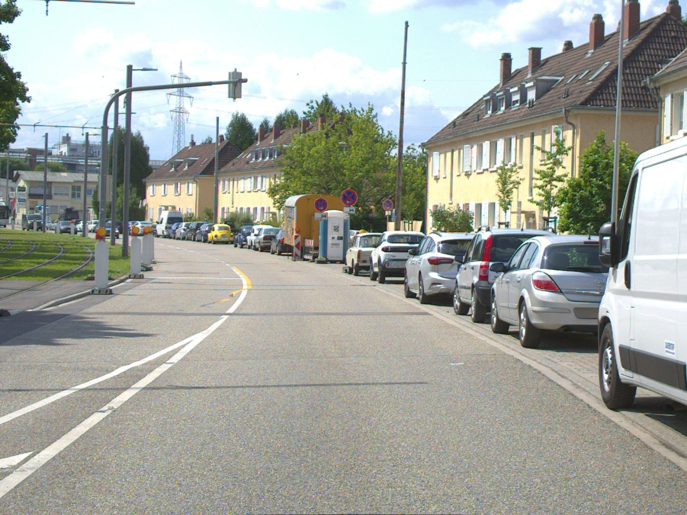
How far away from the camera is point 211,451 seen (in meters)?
9.77

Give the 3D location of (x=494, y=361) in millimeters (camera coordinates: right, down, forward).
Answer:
(1661, 1134, 16180)

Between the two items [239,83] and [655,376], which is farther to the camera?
[239,83]

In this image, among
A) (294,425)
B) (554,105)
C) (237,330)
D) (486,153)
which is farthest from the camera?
(486,153)

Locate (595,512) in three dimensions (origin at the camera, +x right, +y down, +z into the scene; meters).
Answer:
(1.33, 1.34, 7.78)

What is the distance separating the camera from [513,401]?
41.6 feet

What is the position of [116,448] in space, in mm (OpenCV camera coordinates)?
(-1502, 1256, 9747)

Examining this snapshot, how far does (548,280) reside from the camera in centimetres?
1839

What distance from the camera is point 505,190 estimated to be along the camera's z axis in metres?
69.9

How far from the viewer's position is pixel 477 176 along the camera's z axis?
249ft

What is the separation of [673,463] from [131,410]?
14.7 ft

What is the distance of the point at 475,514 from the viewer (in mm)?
7666

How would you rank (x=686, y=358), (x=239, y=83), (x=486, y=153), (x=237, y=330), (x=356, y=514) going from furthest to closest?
(x=486, y=153)
(x=239, y=83)
(x=237, y=330)
(x=686, y=358)
(x=356, y=514)

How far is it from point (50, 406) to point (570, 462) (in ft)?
15.5

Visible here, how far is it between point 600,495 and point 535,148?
5749 centimetres

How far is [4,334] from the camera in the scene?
19.7 metres

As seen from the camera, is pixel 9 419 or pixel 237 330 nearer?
pixel 9 419

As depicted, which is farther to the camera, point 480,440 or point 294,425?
point 294,425

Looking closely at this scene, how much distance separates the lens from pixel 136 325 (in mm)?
22035

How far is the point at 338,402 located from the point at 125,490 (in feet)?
14.3

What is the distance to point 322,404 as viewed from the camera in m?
12.2

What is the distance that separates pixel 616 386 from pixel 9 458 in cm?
547

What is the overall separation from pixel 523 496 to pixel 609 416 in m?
3.62
